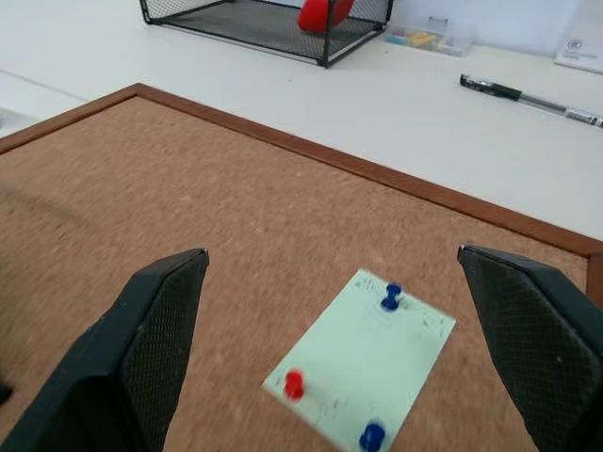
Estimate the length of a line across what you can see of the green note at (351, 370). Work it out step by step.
Actual size ≈ 6.9 cm
Opposite edges: (317, 431), (398, 289)
Size in pixels = √((398 - 317)² + (431 - 289)²) = 163 px
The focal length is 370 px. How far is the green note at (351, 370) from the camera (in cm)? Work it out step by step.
Distance = focal length × actual size / size in pixels = 370 × 6.9 / 163 = 15.7 cm
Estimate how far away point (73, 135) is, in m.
0.276
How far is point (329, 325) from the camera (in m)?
0.164
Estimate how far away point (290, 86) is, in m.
0.373
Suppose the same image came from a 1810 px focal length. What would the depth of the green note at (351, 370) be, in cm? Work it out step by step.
Distance = focal length × actual size / size in pixels = 1810 × 6.9 / 163 = 76.6 cm
